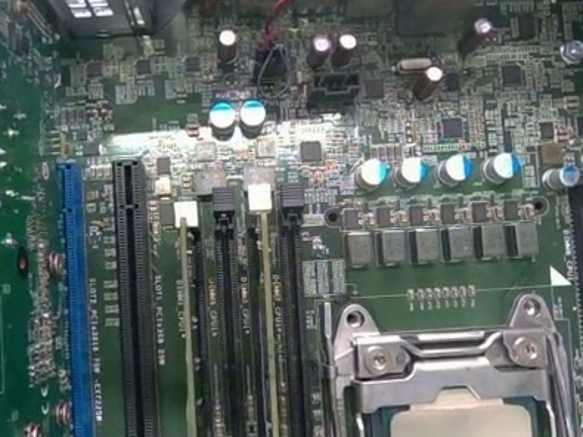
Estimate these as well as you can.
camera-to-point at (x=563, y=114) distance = 198 millimetres
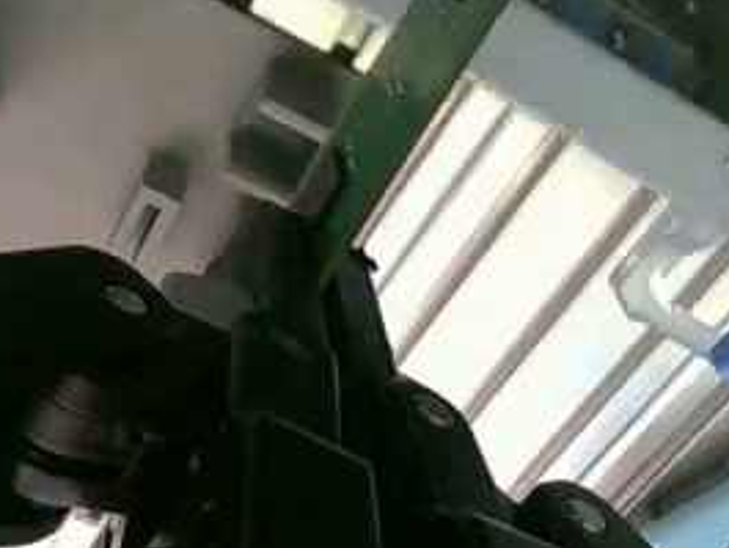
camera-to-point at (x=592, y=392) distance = 439 millimetres
